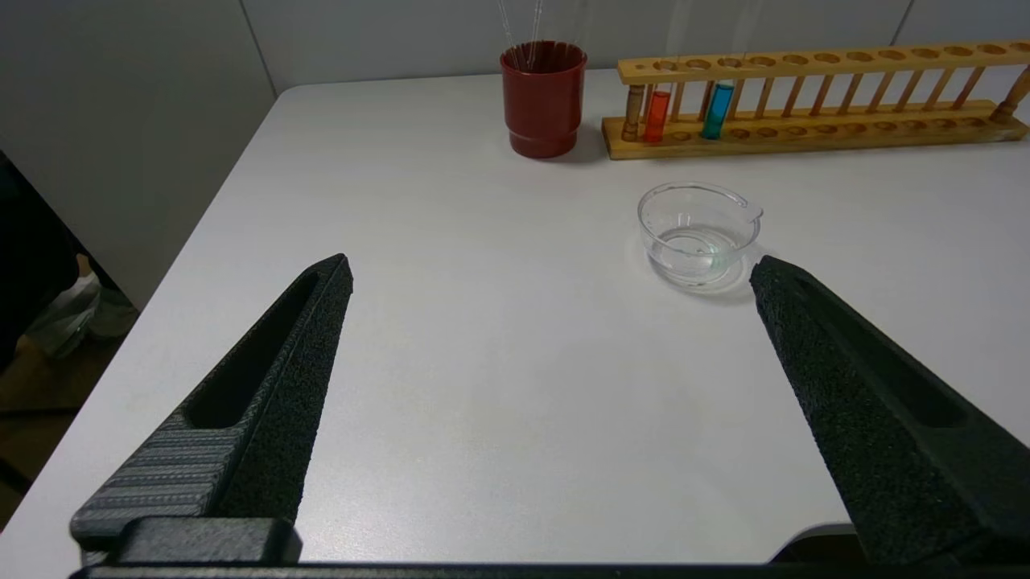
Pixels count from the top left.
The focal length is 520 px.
Estimate the red cup at (549, 123)'s real width, not how big it looks in the image. No need to be exact.
=> About 7 centimeters, judging by the image.
Give me the longest visible dimension of the red cup at (549, 123). No need to be exact.
=> I'd say 11 centimeters.
If I'm looking through this camera, how far away is the red cup at (549, 123)? No need to be exact.
=> 50 centimeters or so.
